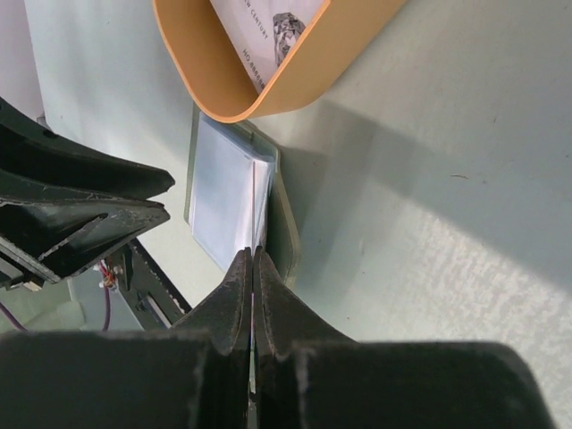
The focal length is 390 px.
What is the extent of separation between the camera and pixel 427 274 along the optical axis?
0.16m

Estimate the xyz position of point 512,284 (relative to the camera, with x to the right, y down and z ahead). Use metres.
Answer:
(0.078, 0.024, 0.138)

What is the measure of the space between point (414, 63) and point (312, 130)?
0.188 feet

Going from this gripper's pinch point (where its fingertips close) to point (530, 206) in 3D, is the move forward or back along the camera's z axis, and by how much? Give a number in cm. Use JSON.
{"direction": "back", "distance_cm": 2.2}

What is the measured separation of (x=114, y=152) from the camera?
405mm

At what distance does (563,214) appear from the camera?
0.399 ft

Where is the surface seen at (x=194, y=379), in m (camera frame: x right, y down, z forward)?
(-0.007, 0.013, 0.030)

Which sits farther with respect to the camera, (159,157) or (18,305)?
(18,305)

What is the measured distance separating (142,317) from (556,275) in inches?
17.65

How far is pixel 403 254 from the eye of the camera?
0.17 meters

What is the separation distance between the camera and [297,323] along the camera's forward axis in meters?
0.08

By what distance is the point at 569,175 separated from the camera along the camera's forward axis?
118mm

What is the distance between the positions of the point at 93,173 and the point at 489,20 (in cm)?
22.3

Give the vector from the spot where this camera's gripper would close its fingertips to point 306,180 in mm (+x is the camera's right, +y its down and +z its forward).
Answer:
(23, -34, 50)

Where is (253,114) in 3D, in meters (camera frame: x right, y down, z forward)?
(-0.013, -0.039, 0.149)

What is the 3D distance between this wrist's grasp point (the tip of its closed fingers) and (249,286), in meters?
0.04

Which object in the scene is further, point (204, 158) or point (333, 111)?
point (204, 158)

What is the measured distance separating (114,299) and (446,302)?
530 millimetres

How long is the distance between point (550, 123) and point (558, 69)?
1.5cm

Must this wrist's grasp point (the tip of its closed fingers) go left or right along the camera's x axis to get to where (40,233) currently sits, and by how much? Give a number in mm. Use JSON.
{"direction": "left", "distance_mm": 130}

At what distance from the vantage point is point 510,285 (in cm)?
13.8

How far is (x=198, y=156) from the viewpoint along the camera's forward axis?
0.825 feet

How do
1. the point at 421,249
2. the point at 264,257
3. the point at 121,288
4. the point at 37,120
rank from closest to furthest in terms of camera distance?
the point at 264,257, the point at 421,249, the point at 121,288, the point at 37,120

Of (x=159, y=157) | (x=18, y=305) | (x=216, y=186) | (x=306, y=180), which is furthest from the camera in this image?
(x=18, y=305)

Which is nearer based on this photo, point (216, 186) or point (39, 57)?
point (216, 186)

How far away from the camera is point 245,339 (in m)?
0.07

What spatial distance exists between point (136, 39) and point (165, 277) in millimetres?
226
